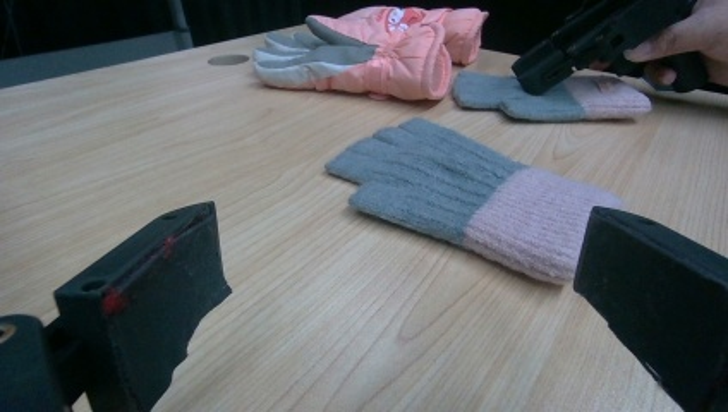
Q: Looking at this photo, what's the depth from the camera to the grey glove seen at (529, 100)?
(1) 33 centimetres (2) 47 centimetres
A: 1
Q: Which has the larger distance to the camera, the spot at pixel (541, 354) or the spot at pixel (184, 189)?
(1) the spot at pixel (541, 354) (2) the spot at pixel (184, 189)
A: 2
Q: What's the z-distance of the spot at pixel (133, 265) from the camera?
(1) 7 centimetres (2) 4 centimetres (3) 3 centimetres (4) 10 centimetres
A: 1
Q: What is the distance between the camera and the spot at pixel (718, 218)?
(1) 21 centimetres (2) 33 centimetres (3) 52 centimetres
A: 1
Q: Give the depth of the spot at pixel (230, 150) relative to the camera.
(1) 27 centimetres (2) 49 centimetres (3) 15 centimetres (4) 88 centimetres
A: 1
